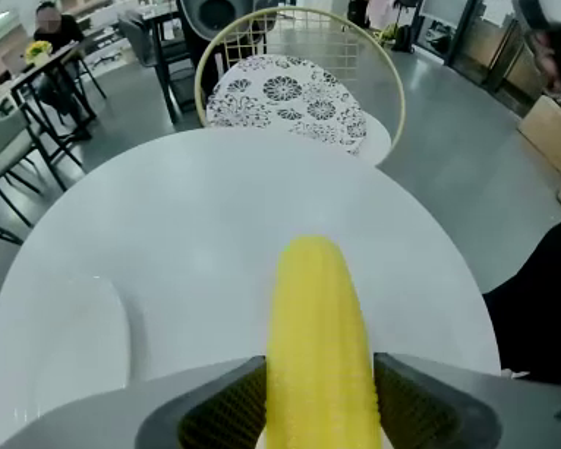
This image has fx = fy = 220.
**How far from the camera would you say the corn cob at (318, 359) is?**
Close to 10 cm.

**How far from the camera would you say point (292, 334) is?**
Close to 11 cm.

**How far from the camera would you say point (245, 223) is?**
Close to 19 cm.

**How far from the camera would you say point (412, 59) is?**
Close to 275 cm.

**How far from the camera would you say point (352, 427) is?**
Close to 7 cm.

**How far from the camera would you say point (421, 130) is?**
Close to 155 cm.

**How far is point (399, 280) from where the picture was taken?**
Around 15 cm.

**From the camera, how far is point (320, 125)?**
57 cm or so.

